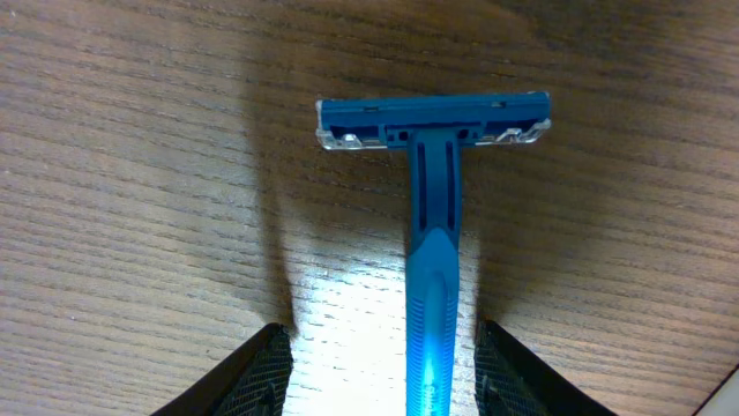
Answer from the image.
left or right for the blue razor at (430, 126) Right.
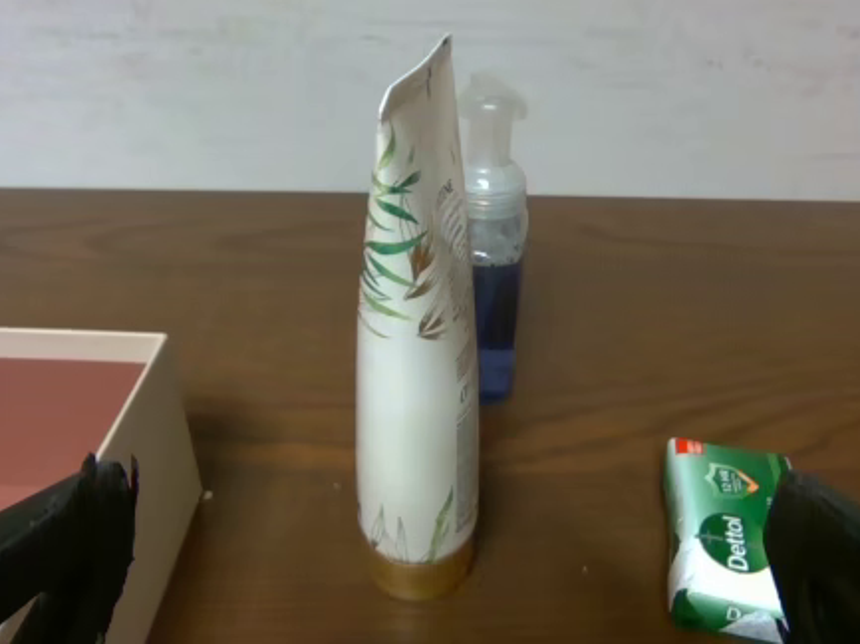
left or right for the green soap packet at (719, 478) Right.
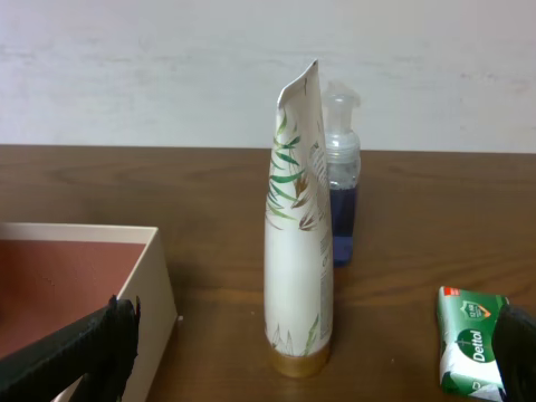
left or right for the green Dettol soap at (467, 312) Right.
